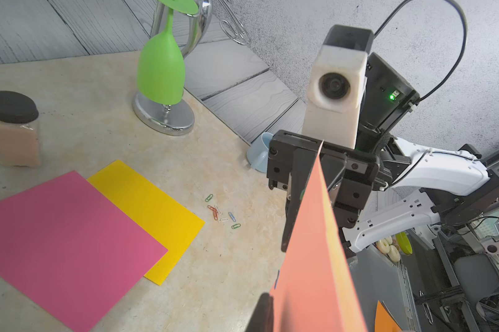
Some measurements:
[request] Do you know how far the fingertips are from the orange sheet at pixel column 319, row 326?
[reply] 3.7 cm.
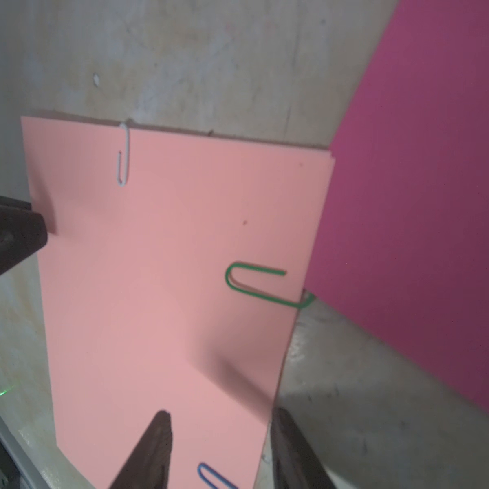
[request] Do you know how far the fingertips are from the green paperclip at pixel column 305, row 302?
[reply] 4.7 cm.
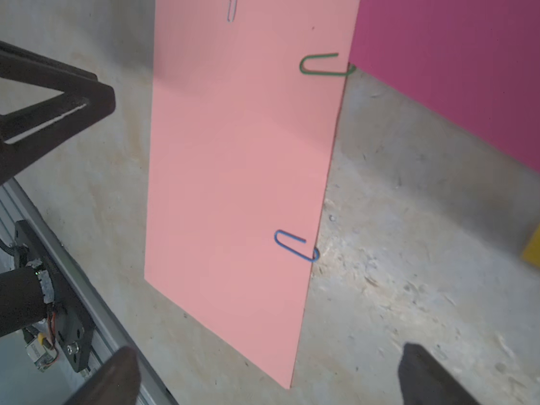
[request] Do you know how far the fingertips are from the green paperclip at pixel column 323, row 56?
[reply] 12.1 cm.
